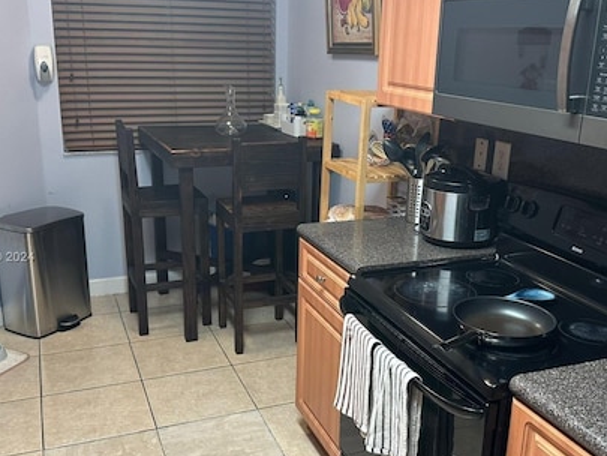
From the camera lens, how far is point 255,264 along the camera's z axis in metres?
3.93

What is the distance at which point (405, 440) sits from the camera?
1575 millimetres

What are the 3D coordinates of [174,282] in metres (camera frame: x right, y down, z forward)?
(-0.72, 0.31, 3.74)

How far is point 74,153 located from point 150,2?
964mm

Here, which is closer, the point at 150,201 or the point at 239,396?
the point at 239,396

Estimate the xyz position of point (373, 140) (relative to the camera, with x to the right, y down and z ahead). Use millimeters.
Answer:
(302, -373, 2839)

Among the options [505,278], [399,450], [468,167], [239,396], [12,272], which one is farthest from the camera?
[12,272]

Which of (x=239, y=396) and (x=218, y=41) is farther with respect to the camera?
(x=218, y=41)

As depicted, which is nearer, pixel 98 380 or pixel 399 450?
pixel 399 450

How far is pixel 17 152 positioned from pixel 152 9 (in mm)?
1100

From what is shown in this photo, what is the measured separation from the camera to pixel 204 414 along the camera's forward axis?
9.17 ft

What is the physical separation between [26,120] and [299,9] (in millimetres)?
1648

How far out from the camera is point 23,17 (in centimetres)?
355

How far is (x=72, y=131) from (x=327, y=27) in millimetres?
1563

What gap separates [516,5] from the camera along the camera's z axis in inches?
62.7

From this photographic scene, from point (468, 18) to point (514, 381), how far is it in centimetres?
99

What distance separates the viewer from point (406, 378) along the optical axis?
1.54 m

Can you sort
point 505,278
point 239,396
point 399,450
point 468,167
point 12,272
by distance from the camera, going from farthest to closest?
point 12,272 > point 239,396 > point 468,167 > point 505,278 > point 399,450

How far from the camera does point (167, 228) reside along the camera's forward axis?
4.13 meters

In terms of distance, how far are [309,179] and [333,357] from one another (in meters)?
1.32

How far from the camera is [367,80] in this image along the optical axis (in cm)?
313

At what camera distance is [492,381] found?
1.31 meters

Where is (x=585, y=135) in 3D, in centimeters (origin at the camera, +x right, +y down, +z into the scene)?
(61, -20, 142)
